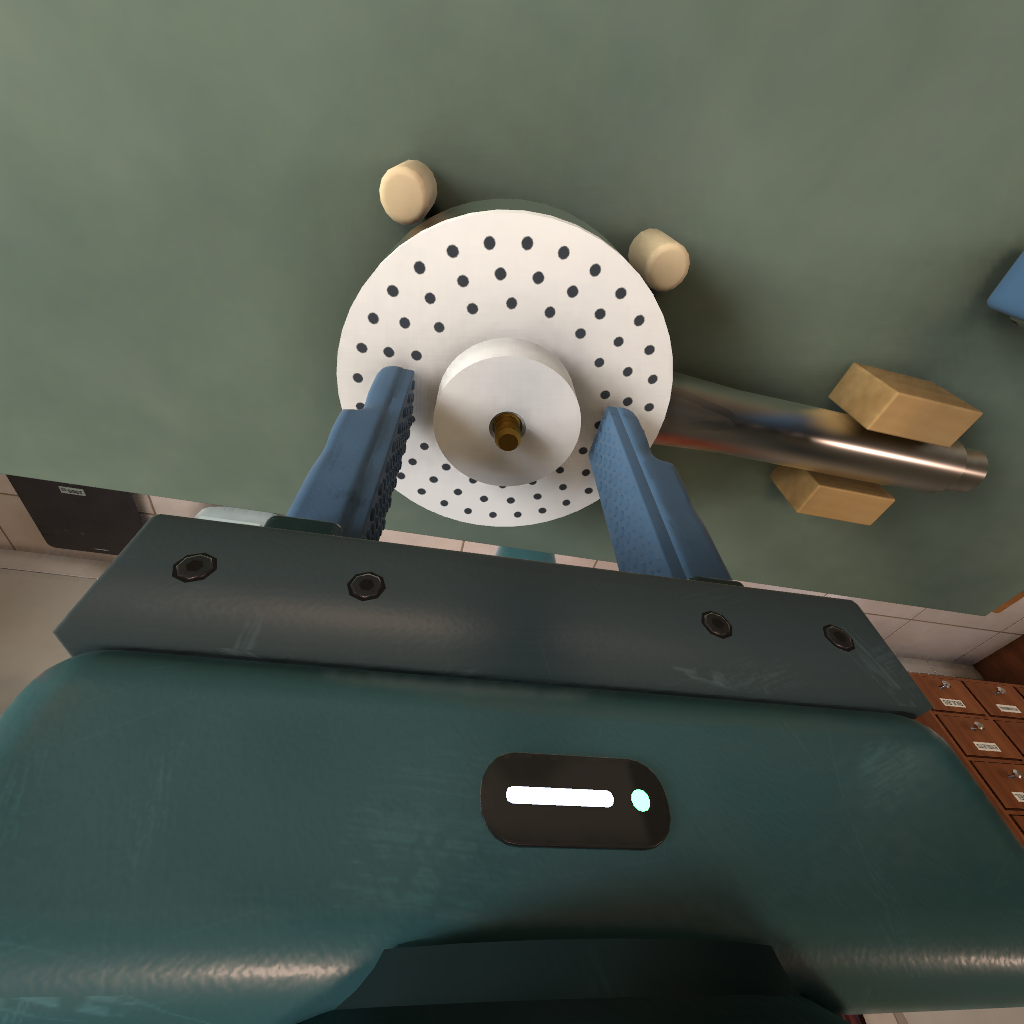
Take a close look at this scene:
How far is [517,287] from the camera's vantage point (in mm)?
128

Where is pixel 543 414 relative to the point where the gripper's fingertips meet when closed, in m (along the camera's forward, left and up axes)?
(-0.010, -0.011, -0.002)

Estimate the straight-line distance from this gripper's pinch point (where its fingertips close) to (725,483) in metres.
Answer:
0.134

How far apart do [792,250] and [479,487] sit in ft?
0.456

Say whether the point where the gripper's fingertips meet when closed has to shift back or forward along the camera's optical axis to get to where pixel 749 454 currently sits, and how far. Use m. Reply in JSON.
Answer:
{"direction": "forward", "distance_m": 0.035}

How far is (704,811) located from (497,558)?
39 millimetres

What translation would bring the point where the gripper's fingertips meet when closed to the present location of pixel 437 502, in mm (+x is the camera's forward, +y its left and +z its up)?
(30, 28, -28)

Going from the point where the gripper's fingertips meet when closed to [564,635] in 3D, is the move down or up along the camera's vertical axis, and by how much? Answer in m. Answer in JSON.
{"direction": "down", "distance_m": 0.048}

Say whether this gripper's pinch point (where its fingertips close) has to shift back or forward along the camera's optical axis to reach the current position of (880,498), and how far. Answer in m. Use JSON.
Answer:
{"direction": "forward", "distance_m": 0.050}

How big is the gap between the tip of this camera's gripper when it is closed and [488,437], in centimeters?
1.1

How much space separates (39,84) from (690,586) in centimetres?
21.4

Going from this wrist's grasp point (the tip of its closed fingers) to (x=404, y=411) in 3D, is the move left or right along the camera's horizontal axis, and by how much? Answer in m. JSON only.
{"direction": "left", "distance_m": 0.028}

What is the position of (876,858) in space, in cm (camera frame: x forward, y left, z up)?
(4.6, -3.7, -3.5)

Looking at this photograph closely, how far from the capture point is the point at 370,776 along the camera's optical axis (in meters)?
0.043

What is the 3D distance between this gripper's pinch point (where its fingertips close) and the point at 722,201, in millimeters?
100

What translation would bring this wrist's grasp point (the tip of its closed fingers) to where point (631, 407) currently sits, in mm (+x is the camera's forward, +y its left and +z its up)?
(5, -42, 4)

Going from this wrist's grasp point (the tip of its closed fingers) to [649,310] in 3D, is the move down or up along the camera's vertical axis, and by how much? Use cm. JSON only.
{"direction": "up", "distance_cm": 2.7}

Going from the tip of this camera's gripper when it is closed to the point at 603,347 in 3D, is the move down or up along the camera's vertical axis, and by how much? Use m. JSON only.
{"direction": "up", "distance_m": 0.019}

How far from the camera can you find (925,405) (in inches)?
6.68

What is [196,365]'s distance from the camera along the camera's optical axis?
0.590 ft
